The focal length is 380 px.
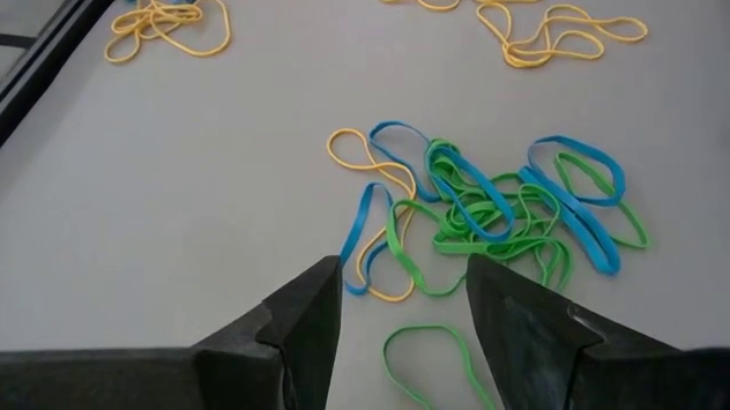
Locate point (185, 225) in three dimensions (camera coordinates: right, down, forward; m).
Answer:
(-0.121, 0.014, 0.251)

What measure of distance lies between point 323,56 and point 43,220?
0.241 metres

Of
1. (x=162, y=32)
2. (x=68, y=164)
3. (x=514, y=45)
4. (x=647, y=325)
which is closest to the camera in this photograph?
(x=647, y=325)

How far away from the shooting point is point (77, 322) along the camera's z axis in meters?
0.224

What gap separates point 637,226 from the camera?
0.232m

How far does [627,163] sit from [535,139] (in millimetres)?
64

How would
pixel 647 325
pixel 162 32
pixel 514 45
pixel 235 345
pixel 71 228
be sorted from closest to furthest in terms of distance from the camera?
pixel 235 345 < pixel 647 325 < pixel 71 228 < pixel 514 45 < pixel 162 32

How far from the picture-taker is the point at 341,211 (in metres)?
0.250

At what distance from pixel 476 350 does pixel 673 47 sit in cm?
30.5

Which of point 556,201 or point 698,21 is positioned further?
point 698,21

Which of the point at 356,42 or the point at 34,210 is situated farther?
the point at 356,42

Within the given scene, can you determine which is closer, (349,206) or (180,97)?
(349,206)

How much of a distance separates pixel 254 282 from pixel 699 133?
328mm

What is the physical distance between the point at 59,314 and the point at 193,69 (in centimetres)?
20.9

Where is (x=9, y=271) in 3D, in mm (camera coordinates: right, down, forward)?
(-230, 43, 242)

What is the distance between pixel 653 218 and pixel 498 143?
0.109 m

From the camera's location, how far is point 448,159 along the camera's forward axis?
0.831 ft

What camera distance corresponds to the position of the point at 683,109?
27.7cm

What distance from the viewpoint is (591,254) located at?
22.1 centimetres

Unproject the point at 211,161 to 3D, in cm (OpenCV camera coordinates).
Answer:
(-11.2, -3.2, 27.5)

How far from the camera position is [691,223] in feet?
0.768

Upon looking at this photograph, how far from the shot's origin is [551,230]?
232mm

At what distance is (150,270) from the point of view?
237 mm
